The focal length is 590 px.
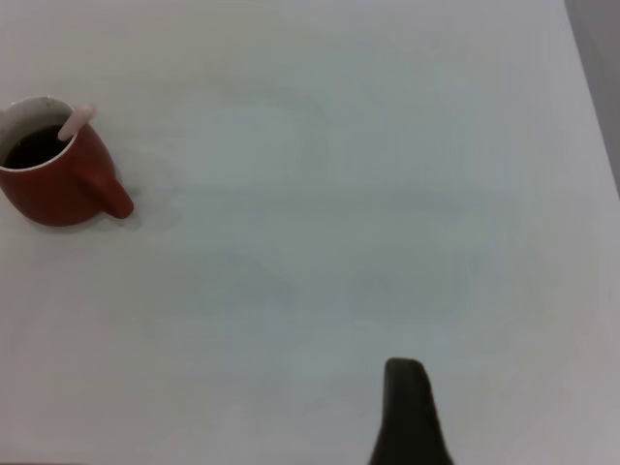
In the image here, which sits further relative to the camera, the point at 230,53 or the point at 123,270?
the point at 230,53

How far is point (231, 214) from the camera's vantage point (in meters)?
0.564

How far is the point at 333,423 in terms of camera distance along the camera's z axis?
467mm

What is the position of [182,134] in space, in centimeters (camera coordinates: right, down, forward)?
(-12.7, -10.7, 61.3)

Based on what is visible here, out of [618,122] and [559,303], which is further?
[618,122]

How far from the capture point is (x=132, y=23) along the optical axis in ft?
2.279

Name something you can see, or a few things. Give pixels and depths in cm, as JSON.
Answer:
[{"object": "pink spoon", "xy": [75, 122], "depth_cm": 50.5}, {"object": "red cup", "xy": [53, 175], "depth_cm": 49.9}]

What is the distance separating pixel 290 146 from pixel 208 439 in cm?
29.5

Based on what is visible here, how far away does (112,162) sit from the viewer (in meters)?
0.572

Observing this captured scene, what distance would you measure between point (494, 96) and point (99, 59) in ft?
1.435

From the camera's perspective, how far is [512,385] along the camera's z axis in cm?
48.3

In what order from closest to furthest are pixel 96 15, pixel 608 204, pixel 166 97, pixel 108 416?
pixel 108 416
pixel 608 204
pixel 166 97
pixel 96 15

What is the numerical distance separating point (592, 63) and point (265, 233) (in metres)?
0.475

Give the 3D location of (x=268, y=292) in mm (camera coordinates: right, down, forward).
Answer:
(-32, 49, 523)

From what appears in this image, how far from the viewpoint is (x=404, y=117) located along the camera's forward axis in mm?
624

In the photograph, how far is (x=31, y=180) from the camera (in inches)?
19.64

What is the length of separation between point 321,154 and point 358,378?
0.233 meters

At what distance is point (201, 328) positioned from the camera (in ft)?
1.661
